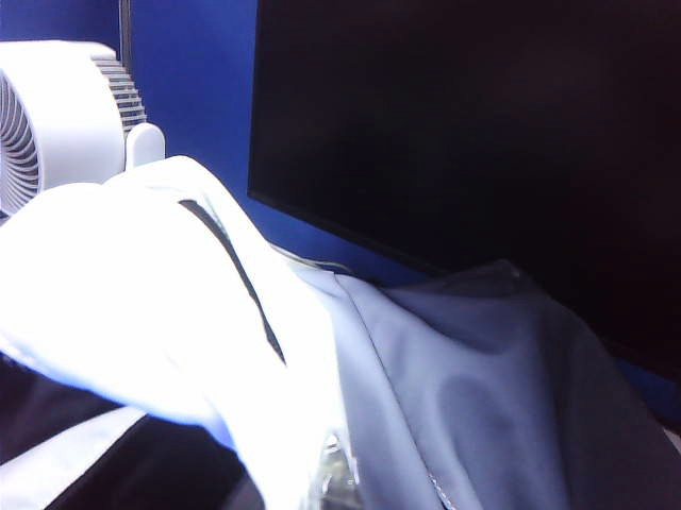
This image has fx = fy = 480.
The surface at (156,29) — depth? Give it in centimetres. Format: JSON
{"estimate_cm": 84.0}
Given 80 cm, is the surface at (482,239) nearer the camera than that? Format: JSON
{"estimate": true}
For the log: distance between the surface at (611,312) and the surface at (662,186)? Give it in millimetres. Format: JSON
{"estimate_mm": 117}
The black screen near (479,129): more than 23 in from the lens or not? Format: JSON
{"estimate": false}
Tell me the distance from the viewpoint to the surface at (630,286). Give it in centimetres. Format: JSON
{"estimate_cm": 40.7}
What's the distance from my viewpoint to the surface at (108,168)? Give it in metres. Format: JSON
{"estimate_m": 0.623}
